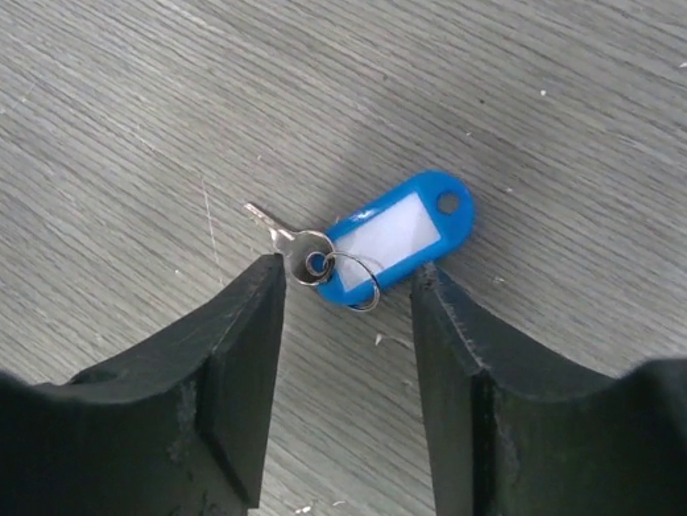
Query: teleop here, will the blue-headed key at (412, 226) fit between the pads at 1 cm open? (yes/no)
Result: No
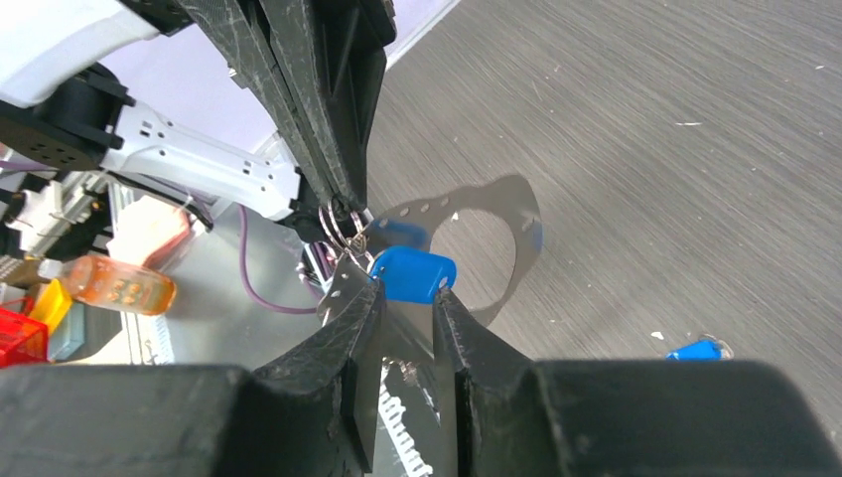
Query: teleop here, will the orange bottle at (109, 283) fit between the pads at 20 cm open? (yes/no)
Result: Yes
